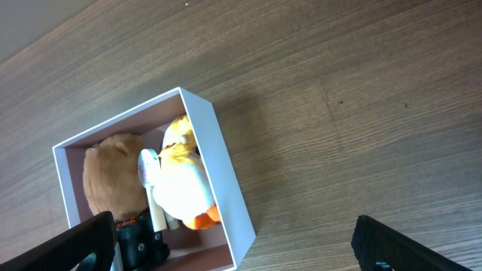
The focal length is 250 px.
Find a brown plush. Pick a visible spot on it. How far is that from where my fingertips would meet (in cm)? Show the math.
Where the fingertips would meet: at (238, 224), depth ~ 9.5 cm
Brown plush: at (114, 190), depth ~ 28.5 cm
Ahead = object depth - fingertip depth = 28.5 - 9.5 = 19.0 cm
Right of the fingertips ~ -14.5 cm
Down from the fingertips ~ 3.1 cm
Distance = sqrt(ahead**2 + right**2 + down**2) = sqrt(19.0**2 + (-14.5)**2 + 3.1**2) = 24.1 cm
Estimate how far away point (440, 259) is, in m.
0.062
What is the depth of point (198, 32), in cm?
36.1
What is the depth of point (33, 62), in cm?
44.9
